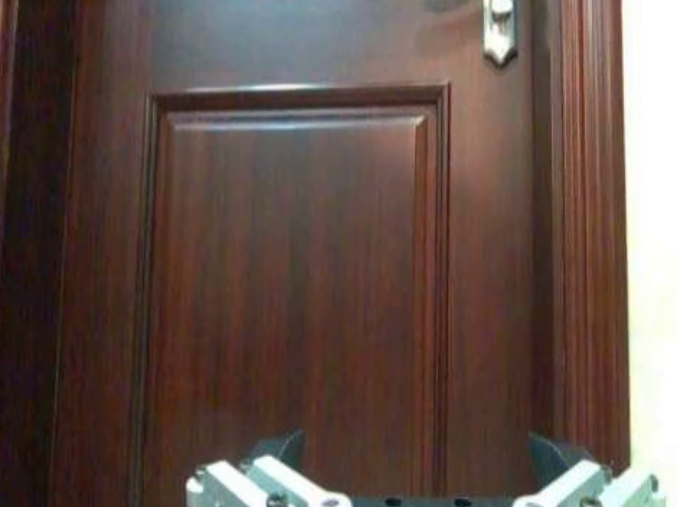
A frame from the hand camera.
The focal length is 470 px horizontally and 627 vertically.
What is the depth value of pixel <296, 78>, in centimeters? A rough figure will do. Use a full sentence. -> The estimated depth of pixel <296, 78> from the camera is 70 cm.
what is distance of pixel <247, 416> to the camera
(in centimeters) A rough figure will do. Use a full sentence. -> Along the camera's viewing axis, pixel <247, 416> is 66 cm out.
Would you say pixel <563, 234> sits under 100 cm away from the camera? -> Yes
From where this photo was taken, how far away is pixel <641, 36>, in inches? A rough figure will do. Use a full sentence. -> In camera coordinates, pixel <641, 36> has a depth of 20 in.
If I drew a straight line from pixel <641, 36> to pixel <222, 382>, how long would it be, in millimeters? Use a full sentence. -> In the real scene, pixel <641, 36> and pixel <222, 382> are separated by 628 mm, point to point.
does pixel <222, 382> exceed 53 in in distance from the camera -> No
